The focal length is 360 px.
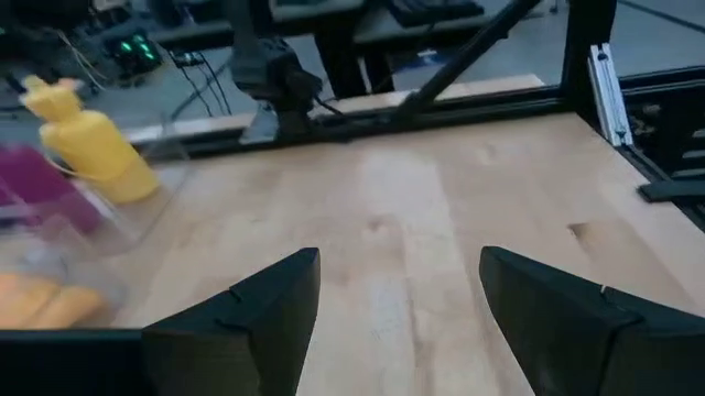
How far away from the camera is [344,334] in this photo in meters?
0.304

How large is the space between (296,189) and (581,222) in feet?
1.122

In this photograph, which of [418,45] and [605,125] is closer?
[605,125]

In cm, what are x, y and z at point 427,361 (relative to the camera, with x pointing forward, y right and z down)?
(27.3, 5.6, 12.3)

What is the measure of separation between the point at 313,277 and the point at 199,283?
0.326m

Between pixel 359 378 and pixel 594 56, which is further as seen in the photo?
pixel 594 56

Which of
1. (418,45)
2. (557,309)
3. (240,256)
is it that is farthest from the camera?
(418,45)

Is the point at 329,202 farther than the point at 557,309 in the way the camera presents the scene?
Yes

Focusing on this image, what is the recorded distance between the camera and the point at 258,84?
51.1 cm

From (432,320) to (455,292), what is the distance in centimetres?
3.6

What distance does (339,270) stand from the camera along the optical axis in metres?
0.365

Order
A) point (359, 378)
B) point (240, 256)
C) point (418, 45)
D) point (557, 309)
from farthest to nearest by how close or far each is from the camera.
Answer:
point (418, 45) > point (240, 256) > point (359, 378) > point (557, 309)

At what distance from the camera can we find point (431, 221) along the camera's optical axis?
0.400m

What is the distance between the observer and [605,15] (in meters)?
0.445

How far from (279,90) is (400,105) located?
18.8 centimetres

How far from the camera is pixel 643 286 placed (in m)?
0.290

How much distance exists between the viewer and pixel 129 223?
0.488 metres

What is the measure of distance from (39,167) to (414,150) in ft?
1.609

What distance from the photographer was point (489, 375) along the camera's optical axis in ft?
0.841

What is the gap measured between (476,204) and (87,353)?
0.410 m

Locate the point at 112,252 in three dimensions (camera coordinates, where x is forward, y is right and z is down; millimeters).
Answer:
(445, -306, 65)

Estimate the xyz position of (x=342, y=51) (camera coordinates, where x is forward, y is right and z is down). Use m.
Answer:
(0.767, -0.029, -0.325)

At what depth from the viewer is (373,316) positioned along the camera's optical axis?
31.4 cm
